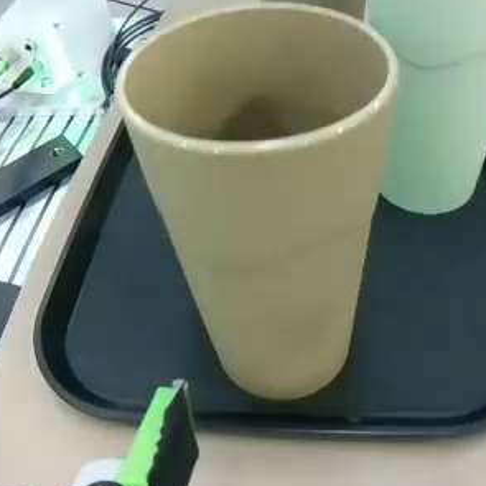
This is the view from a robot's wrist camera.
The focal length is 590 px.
A hand reaching in from which edge of the photo is more likely to knock the black tray at pixel (452, 327), left or right? Answer: Right
The black tray at pixel (452, 327) would end up on which side, right or left, if the picture were turned through 180°? Answer: Left
